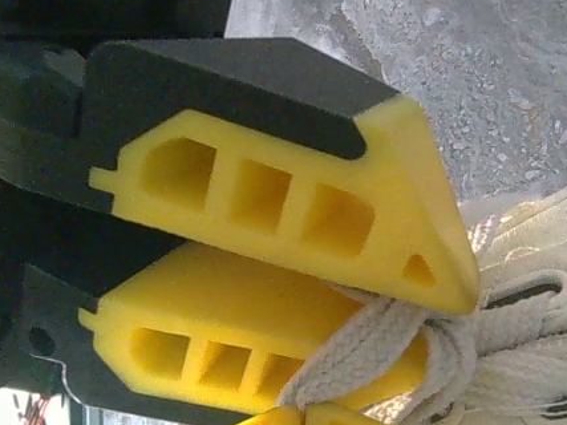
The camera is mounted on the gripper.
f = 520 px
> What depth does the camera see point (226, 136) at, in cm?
Approximately 7.3 cm.
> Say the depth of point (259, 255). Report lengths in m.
About 0.080 m.
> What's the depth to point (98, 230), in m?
Around 0.106 m.
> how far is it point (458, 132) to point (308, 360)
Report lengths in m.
I'd say 0.166 m.
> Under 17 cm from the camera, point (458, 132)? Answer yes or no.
No.
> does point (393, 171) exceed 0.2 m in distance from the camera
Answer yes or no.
No.
